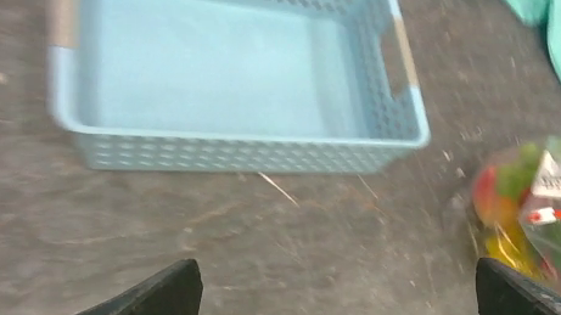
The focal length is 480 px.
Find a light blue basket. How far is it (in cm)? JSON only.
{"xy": [212, 48], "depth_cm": 46.4}
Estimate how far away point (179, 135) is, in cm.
33.5
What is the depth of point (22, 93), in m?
0.379
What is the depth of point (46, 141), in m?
0.375
